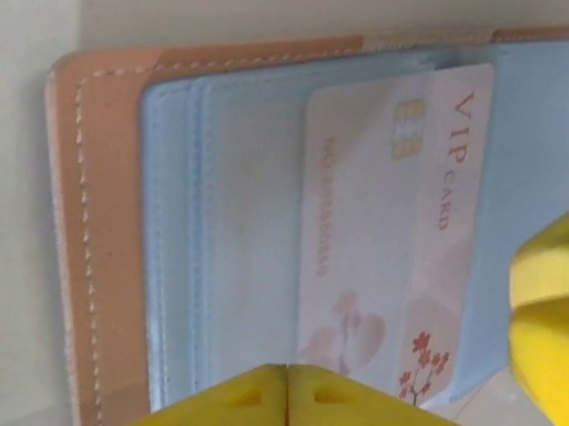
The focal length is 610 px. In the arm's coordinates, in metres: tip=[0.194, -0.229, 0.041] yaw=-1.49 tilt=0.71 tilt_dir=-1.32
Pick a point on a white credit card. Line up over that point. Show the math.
White credit card: at (391, 176)
Going straight down, the gripper lands at: (230, 350)
Offset right in the picture ≈ 0.040 m
Offset up in the picture ≈ 0.024 m
Picture right, in the arm's axes = (cos(yaw), sin(yaw)) = (cos(-1.49), sin(-1.49)) = (0.081, -0.997)
Picture up, in the arm's axes = (-sin(yaw), cos(yaw)) = (0.997, 0.081)
Move = offset right × picture right + offset up × picture up = 0.040 × (0.081, -0.997) + 0.024 × (0.997, 0.081) = (0.027, -0.038) m
New position = tip + move = (0.194, -0.229) + (0.027, -0.038) = (0.221, -0.267) m
Distance to move = √(0.027² + (-0.038)²) = 0.047 m
Lined up already (within 0.02 m)? 0.047 ≥ 0.02, so no
